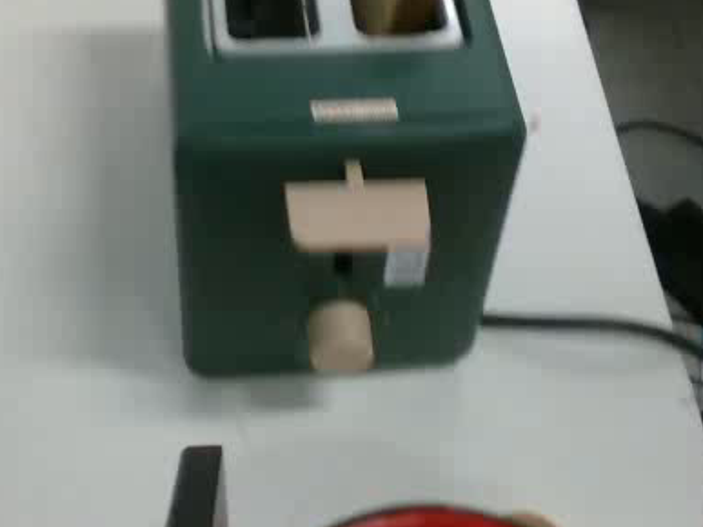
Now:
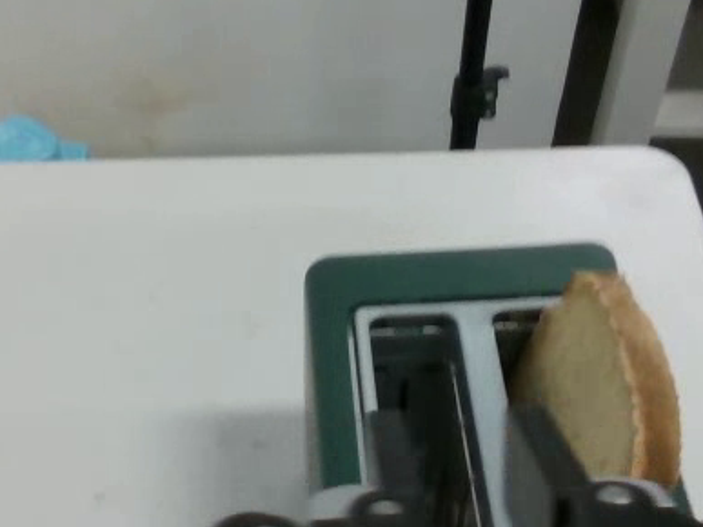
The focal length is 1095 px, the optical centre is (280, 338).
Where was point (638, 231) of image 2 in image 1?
out of view
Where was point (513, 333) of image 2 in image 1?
out of view
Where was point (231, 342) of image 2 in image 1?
out of view
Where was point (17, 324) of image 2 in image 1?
out of view
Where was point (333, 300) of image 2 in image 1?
out of view
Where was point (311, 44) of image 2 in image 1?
out of view
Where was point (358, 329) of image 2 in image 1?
out of view
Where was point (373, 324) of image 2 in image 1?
out of view
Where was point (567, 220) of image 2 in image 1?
out of view
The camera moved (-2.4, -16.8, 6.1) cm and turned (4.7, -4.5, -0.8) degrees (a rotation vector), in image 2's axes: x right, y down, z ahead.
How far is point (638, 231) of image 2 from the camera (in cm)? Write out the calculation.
Same point in image 1: out of view, so can't triangulate
Estimated depth ≈ 67.1 cm
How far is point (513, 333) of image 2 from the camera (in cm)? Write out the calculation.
Same point in image 1: out of view, so can't triangulate
Estimated depth ≈ 43.5 cm
